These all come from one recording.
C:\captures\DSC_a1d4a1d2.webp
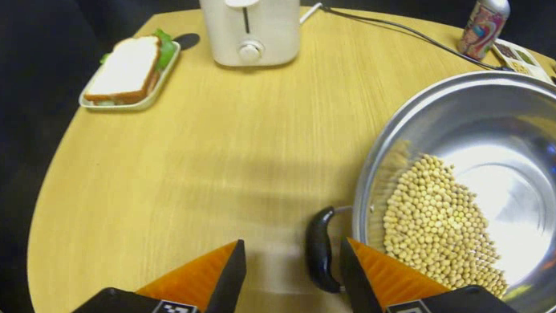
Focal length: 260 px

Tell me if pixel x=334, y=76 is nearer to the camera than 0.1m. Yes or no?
no

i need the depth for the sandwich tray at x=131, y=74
0.267m.

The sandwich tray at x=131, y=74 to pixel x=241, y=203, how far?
Approximately 0.226m.

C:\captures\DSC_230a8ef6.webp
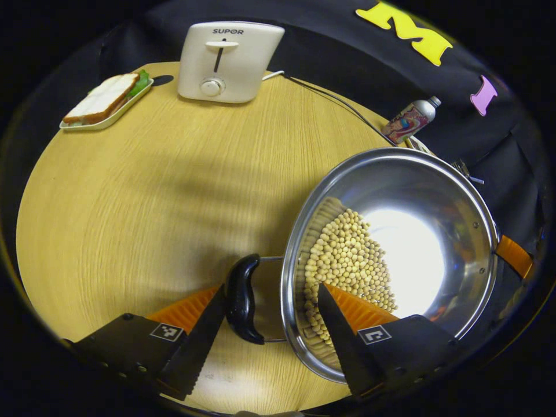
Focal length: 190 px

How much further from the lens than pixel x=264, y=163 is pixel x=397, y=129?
About 0.119m further away.

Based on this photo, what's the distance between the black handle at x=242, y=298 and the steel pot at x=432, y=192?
About 0.239m.

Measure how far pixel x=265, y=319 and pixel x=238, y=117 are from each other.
The distance is about 0.257m.

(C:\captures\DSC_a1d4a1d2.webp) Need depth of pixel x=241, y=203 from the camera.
Somewhere near 0.220m.

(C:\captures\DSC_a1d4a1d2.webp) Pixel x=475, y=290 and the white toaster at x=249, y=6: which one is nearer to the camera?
Pixel x=475, y=290.

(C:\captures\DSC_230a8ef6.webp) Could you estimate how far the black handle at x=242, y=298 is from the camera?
Its depth is about 0.106m.

